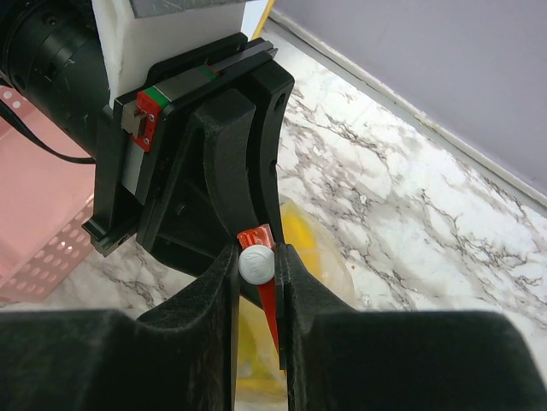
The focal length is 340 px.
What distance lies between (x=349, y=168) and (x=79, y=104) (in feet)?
1.163

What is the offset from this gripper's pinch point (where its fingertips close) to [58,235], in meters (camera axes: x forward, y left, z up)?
(0.143, 0.183, -0.007)

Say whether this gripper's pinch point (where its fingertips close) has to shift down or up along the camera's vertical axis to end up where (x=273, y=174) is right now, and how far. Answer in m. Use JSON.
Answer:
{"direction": "up", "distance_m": 0.033}

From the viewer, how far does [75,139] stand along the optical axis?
0.456 ft

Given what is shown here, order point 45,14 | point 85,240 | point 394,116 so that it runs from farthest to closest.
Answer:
point 394,116
point 85,240
point 45,14

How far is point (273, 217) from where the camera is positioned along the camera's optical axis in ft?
0.520

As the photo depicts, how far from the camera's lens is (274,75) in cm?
12.5

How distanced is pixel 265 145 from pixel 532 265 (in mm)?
427

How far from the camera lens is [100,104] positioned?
0.406 ft

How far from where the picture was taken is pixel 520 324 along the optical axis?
37.4 centimetres

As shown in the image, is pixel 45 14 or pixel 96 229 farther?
pixel 96 229

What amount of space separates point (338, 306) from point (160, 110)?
0.070m

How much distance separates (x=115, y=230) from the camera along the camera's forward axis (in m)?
0.150

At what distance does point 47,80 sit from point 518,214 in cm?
51.0

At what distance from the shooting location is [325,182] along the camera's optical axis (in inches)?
16.70

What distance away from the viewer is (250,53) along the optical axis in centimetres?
12.7

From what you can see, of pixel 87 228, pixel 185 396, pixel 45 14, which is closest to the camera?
pixel 185 396

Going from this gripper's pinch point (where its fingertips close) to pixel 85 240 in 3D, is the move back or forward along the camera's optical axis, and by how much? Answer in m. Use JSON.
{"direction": "forward", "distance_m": 0.189}

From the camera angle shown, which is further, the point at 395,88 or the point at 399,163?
the point at 395,88

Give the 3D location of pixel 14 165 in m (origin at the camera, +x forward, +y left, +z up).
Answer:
(0.393, 0.309, 0.049)

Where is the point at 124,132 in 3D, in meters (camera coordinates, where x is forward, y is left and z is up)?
(0.104, 0.047, 0.023)

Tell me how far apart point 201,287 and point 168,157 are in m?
0.045

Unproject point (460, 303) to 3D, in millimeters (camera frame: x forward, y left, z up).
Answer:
(378, -210, -109)

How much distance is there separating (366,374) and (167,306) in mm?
60

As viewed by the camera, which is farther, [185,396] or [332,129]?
[332,129]

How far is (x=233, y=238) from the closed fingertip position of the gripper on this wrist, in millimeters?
16

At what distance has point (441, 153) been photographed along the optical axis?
18.14 inches
